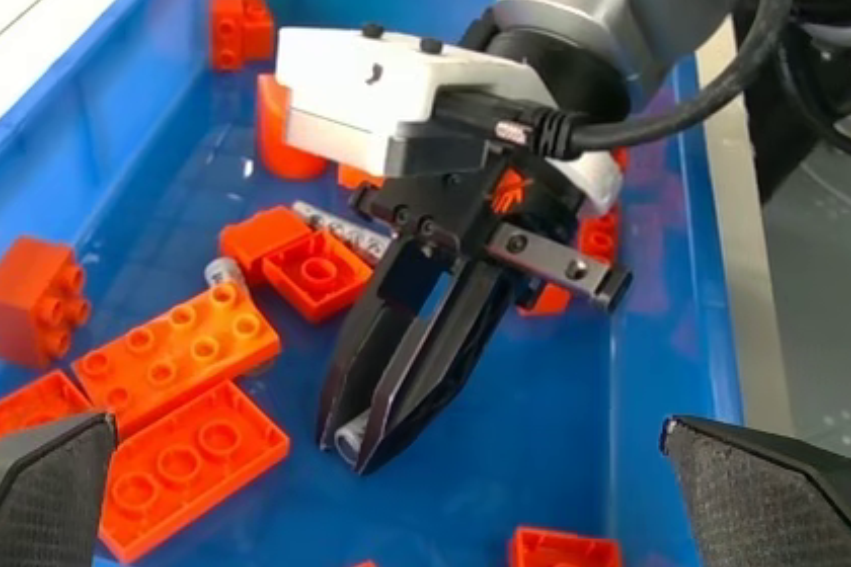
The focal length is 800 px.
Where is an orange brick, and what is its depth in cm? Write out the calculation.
Pixel: (211, 337)
Endpoints: (94, 401), (259, 314)
Size in pixels = √((259 - 94)² + (401 - 314)²) = 187 px
Actual size ≈ 5.7 cm
Depth = focal length × actual size / size in pixels = 800 × 5.7 / 187 = 24.4 cm
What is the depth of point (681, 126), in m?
0.18
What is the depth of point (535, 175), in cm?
22.0
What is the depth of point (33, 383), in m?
0.23
